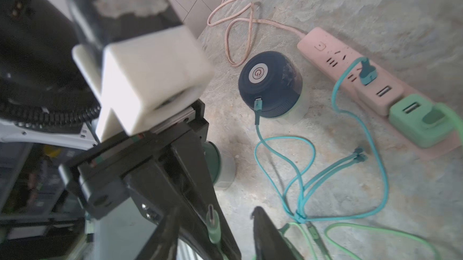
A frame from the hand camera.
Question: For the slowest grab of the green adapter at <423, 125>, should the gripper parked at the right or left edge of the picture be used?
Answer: left

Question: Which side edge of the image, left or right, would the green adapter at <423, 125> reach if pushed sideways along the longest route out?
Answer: left

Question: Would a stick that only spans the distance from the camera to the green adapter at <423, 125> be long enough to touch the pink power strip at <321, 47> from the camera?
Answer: no

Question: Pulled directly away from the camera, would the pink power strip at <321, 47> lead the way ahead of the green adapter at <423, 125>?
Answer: yes

